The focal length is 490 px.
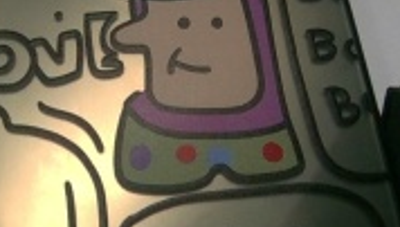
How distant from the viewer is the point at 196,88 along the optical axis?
0.283ft

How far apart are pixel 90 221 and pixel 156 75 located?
1.10 inches

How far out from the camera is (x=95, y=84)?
8.4cm

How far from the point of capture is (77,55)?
8.7cm

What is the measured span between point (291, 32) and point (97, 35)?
0.04 metres

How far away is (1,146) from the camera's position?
78 mm

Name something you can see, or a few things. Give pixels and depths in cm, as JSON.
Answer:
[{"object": "phone case", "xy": [187, 153], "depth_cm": 8.1}]

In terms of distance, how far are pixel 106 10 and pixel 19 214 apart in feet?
0.14

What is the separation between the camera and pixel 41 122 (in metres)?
0.08

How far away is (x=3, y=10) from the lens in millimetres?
89

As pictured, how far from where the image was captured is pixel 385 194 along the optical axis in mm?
83

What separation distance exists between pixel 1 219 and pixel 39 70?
2.7 cm

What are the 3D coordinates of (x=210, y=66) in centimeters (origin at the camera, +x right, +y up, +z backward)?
(0.1, 0.8, -8.9)

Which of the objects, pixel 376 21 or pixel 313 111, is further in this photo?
pixel 376 21

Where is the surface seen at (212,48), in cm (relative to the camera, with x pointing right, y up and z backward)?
(0.2, 1.2, -9.0)

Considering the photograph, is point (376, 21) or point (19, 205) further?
point (376, 21)

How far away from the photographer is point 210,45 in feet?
0.30

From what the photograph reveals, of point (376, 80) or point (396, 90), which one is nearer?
point (396, 90)
